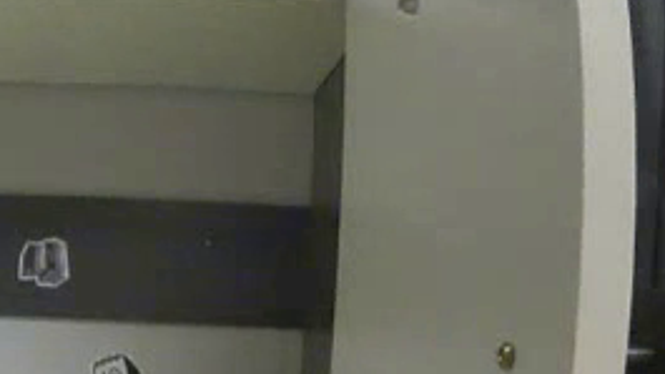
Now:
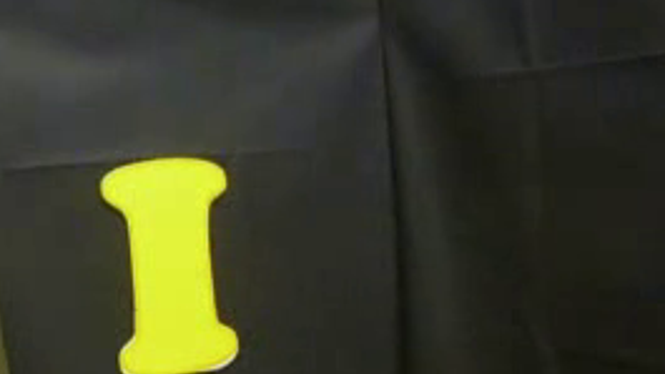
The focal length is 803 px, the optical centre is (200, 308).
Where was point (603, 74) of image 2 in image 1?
out of view
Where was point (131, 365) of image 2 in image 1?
out of view
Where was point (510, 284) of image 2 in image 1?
out of view
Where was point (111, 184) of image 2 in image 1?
hidden
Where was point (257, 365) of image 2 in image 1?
out of view
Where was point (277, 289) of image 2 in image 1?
out of view
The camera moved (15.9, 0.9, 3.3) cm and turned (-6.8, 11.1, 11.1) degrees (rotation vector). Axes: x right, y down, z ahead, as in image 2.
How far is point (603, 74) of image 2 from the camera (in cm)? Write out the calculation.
Same point in image 1: out of view, so can't triangulate
Estimated depth: about 78.5 cm
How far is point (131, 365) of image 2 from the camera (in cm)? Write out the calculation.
Same point in image 1: out of view, so can't triangulate
Estimated depth: about 106.3 cm
